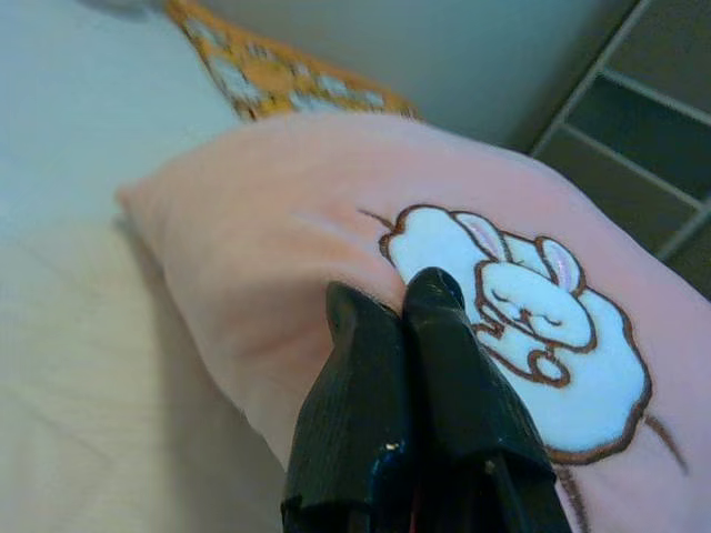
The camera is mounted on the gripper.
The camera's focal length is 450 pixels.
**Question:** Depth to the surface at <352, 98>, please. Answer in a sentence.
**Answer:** In camera coordinates, the surface at <352, 98> has a depth of 1.060 meters.

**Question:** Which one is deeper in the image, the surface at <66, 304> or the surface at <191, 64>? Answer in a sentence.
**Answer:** Between the surface at <191, 64> and the surface at <66, 304>, the more distant from the lens is the surface at <191, 64>.

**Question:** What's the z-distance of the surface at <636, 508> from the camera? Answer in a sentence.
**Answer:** The range from the camera to the surface at <636, 508> is 0.104 meters.

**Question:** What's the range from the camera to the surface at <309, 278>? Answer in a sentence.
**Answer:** From the viewpoint of this photo, the surface at <309, 278> is 0.125 meters away.

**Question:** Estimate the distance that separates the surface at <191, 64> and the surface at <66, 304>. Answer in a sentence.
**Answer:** The distance from the surface at <191, 64> to the surface at <66, 304> is 0.632 meters.

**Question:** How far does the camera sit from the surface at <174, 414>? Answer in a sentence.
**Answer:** Looking through the camera, the surface at <174, 414> is about 0.263 meters away.

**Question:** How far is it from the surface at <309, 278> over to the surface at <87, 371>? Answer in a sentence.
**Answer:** The 3D distance between the surface at <309, 278> and the surface at <87, 371> comes to 0.202 meters.

